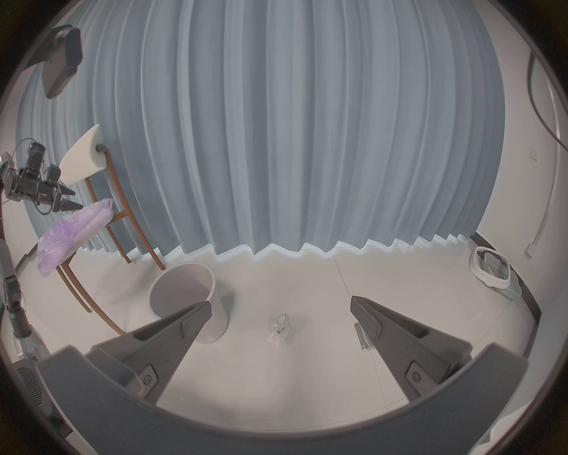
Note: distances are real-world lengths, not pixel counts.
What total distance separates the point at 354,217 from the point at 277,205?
0.40m

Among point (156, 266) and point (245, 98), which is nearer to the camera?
point (245, 98)

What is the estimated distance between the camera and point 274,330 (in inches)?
17.95

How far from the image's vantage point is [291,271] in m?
0.74

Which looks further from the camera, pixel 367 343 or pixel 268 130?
pixel 268 130

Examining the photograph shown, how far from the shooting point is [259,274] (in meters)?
0.73

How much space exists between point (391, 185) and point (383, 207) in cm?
11.9

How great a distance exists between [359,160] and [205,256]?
36.69 inches

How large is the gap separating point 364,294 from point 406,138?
0.71 m

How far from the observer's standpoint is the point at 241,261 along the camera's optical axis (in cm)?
80.0

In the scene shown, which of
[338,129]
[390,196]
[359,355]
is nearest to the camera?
[359,355]

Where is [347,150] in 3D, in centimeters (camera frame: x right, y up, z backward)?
(25.3, 30.5, -52.9)

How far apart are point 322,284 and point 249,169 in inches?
23.19

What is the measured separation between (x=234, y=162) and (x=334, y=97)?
0.47 m

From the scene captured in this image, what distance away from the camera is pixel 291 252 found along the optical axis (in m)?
0.85

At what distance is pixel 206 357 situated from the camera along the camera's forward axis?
39.6cm

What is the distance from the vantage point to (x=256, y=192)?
636 mm

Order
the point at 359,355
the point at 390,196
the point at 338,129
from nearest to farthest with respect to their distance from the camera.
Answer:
1. the point at 359,355
2. the point at 338,129
3. the point at 390,196

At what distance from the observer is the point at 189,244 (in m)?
0.78

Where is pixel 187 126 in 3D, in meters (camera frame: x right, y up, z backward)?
(-0.356, 0.378, -0.442)

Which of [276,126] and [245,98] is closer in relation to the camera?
[245,98]

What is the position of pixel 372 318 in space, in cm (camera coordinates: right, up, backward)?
(4.9, -4.9, -6.9)

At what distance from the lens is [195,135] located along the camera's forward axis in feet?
1.55
